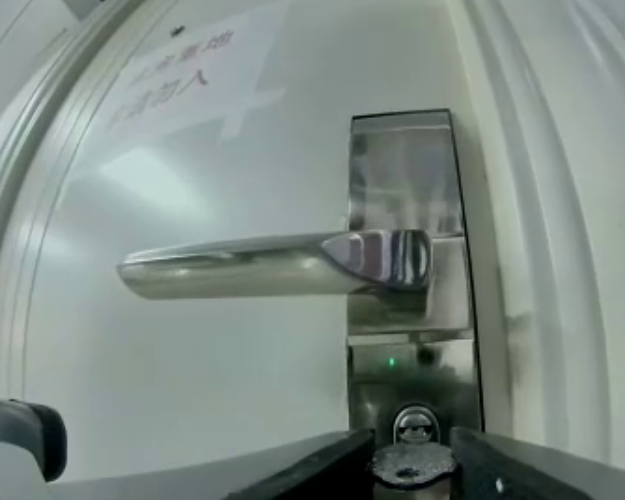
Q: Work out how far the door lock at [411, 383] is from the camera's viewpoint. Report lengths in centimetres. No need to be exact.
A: approximately 11 centimetres
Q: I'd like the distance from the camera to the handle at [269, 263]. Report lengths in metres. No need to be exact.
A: approximately 0.10 metres
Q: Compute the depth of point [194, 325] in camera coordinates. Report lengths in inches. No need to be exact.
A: approximately 7 inches
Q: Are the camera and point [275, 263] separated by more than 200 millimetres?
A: no
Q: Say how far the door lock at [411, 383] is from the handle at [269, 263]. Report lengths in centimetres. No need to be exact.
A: approximately 8 centimetres
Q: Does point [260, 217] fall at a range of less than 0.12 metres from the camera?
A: no
